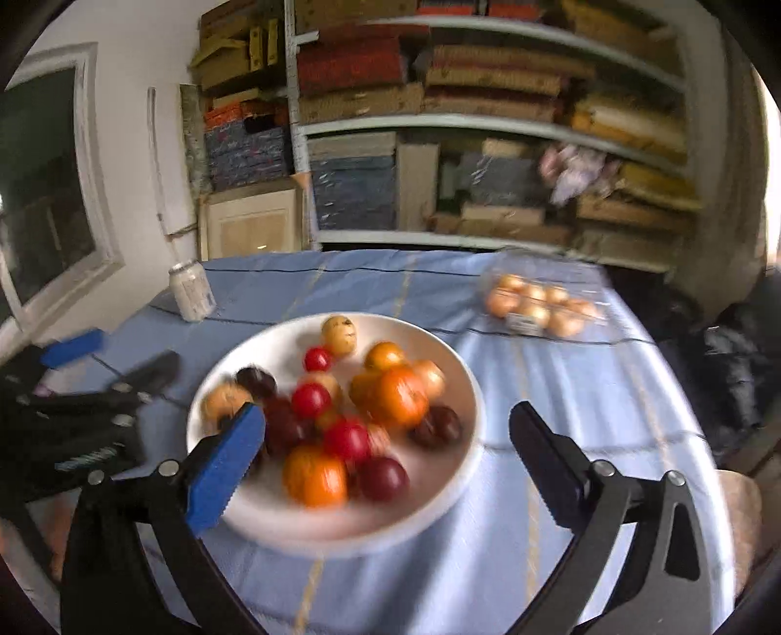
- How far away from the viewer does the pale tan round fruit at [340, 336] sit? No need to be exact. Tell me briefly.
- I'd say 30 centimetres.
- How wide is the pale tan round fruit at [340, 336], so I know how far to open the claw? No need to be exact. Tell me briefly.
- It measures about 3 centimetres.
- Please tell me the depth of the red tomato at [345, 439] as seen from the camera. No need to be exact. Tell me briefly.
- Around 17 centimetres.
